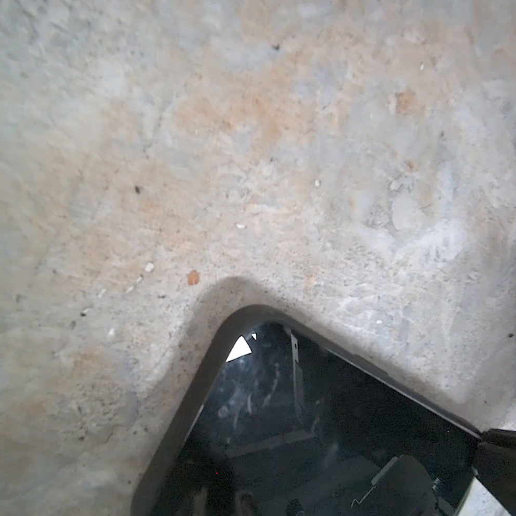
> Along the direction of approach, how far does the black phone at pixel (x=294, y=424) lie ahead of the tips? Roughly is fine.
Around 2 cm
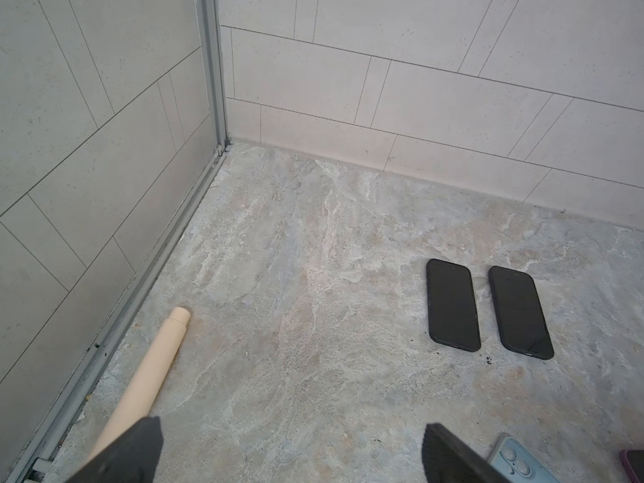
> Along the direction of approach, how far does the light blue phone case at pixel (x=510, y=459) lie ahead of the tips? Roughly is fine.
Around 15 cm
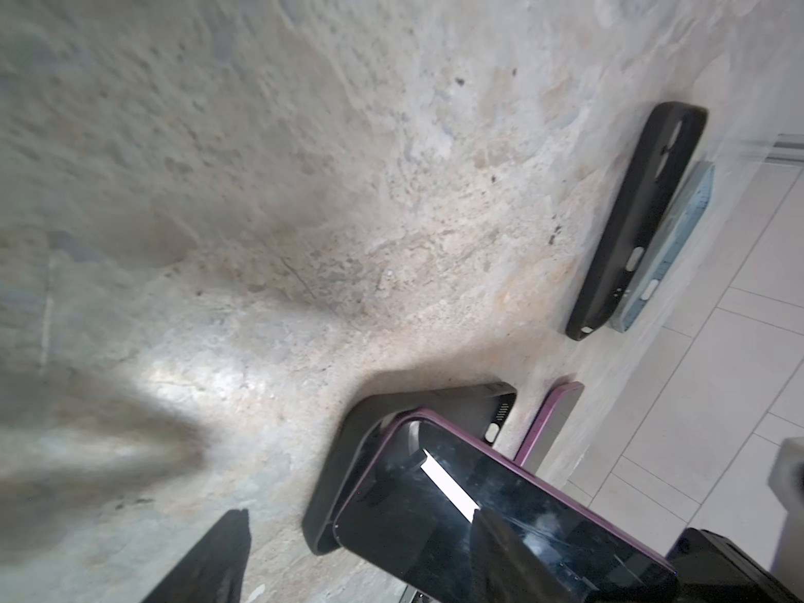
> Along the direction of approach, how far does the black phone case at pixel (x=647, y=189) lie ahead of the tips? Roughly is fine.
Around 18 cm
